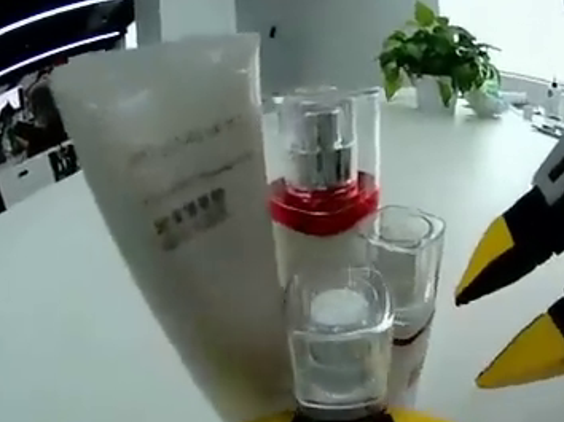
1. please estimate depth for the point at (x=332, y=129)
about 11.3 cm
2. please estimate depth for the point at (x=158, y=96)
about 7.5 cm
3. please estimate depth for the point at (x=560, y=191)
about 10.3 cm
4. please estimate depth for the point at (x=196, y=16)
about 253.0 cm
5. please estimate depth for the point at (x=190, y=139)
about 8.3 cm
